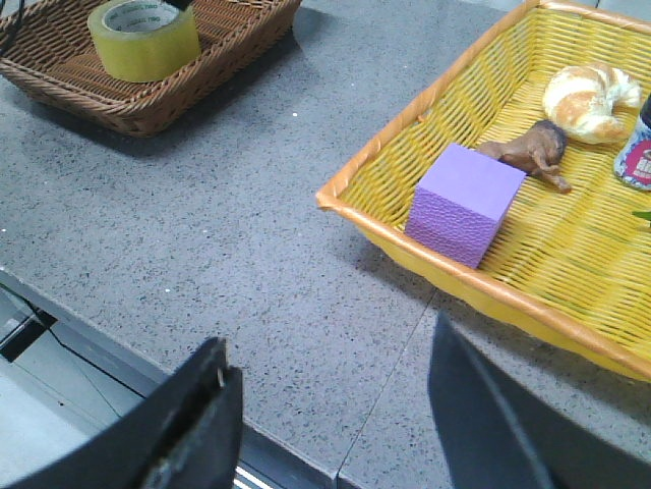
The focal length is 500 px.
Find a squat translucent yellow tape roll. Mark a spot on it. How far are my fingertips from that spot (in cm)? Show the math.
Where the fingertips would meet: at (335, 370), depth ~ 11.7 cm
Squat translucent yellow tape roll: at (143, 38), depth ~ 51.0 cm
Forward = object depth - fingertip depth = 51.0 - 11.7 = 39.3 cm
Right of the fingertips ~ -18.3 cm
Down from the fingertips ~ -22.8 cm
Total distance = sqrt(forward**2 + right**2 + down**2) = sqrt(39.3**2 + (-18.3)**2 + (-22.8)**2) = 49.0 cm
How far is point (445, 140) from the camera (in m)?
0.459
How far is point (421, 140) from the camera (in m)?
0.436
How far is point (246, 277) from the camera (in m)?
0.391
